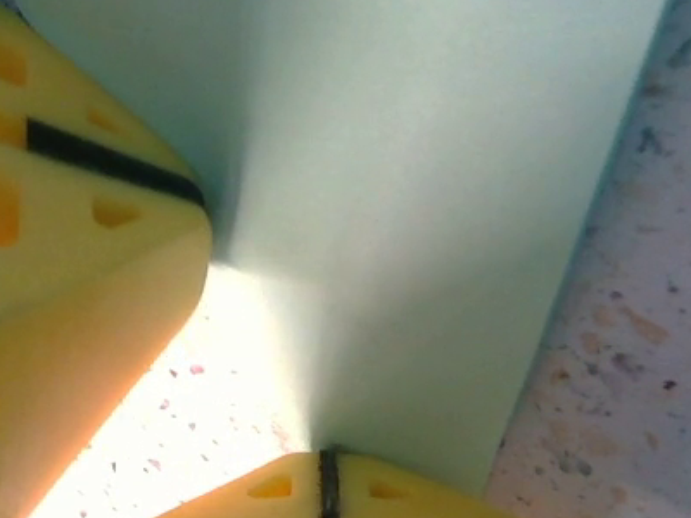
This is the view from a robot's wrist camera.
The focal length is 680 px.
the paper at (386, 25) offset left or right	Right 4 millimeters.
